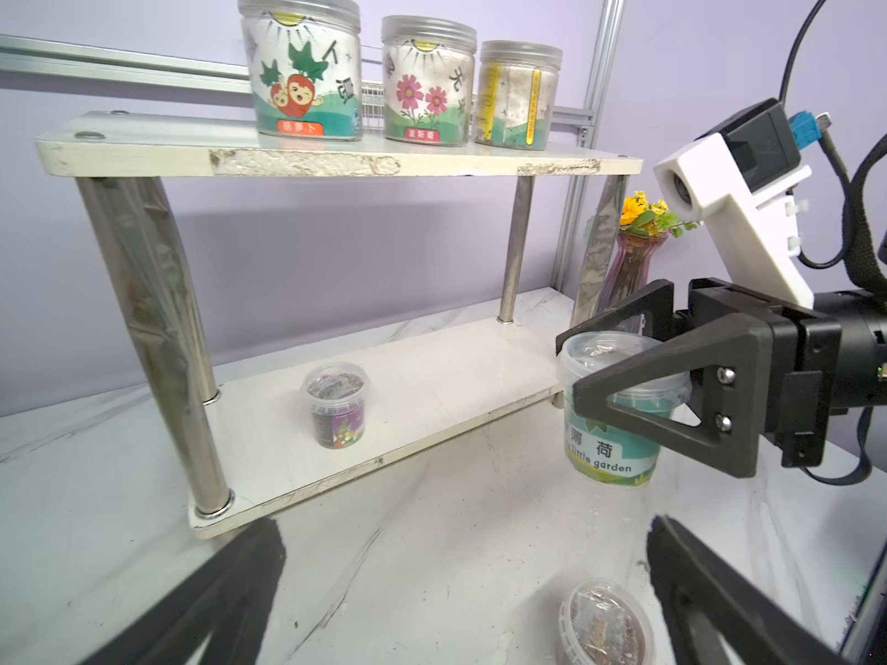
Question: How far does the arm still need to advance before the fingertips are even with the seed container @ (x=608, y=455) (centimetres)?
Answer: approx. 8.8 cm

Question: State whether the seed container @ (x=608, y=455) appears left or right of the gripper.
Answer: right

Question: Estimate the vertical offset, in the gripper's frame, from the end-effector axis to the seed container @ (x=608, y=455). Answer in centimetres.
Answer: down 6.0 cm

